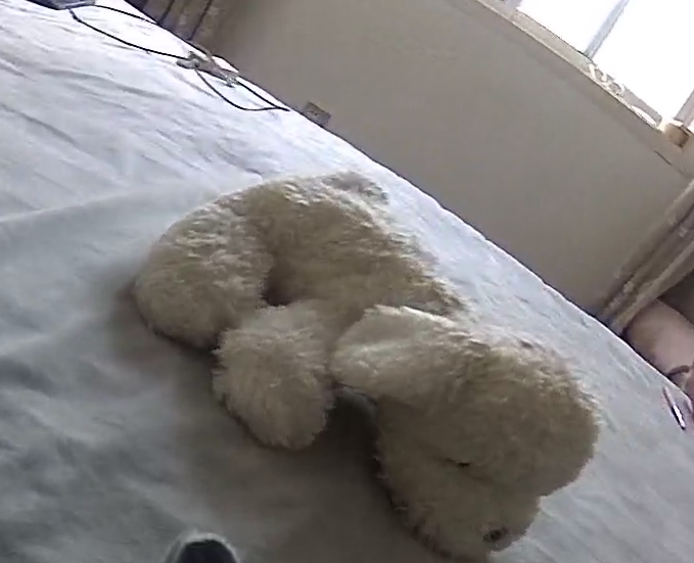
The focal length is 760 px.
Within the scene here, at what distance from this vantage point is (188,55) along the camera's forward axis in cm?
124.5

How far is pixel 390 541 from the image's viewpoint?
363mm

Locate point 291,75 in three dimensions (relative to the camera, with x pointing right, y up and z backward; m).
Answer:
(-0.153, 0.656, -2.352)

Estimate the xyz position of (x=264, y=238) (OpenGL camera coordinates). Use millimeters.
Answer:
(-49, 26, -459)

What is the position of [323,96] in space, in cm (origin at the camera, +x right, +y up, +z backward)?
(-5.8, 58.2, -235.1)

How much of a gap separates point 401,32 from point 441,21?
0.415 ft

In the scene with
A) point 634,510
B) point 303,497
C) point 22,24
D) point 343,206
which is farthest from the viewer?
point 22,24

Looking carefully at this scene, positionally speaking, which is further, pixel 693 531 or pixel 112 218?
pixel 693 531

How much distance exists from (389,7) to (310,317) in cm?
206.2

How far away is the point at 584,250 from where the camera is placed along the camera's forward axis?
2301 mm

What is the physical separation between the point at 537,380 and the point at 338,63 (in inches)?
81.74

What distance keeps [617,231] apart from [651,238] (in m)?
0.137

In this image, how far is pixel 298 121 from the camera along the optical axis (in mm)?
1287

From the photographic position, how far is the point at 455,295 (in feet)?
1.452

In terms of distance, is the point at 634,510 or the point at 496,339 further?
the point at 634,510

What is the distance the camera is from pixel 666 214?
211.9 centimetres

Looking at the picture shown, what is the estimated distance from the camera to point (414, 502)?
0.383 metres

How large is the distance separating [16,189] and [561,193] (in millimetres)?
2033

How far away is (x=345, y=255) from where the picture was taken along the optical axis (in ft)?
1.479

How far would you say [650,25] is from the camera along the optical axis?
89.99 inches

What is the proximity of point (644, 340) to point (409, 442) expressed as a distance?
180.1cm

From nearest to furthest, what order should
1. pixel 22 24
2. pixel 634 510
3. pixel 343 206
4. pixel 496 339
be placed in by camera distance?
pixel 496 339
pixel 343 206
pixel 634 510
pixel 22 24

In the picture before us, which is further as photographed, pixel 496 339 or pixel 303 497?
pixel 496 339
